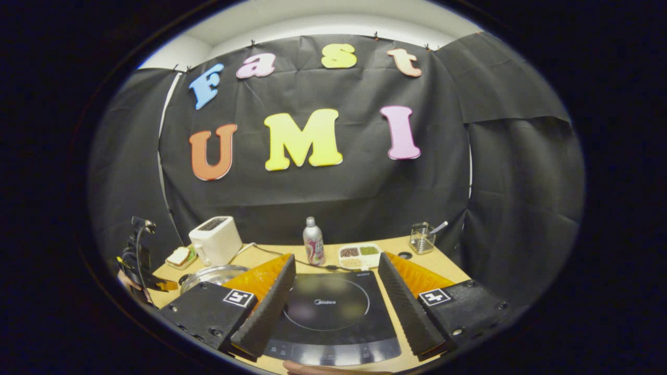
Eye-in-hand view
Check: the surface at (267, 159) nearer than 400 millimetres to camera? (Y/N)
N
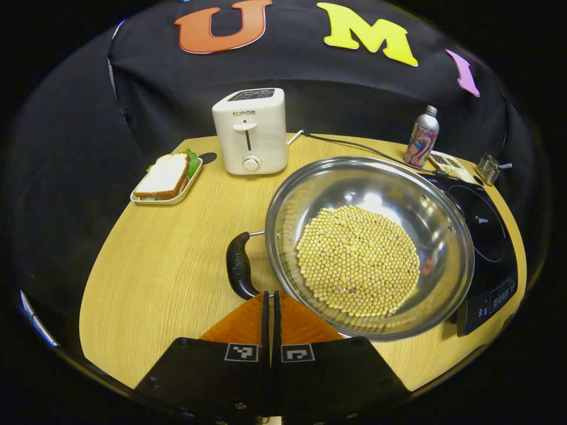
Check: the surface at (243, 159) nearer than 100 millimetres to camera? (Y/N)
N
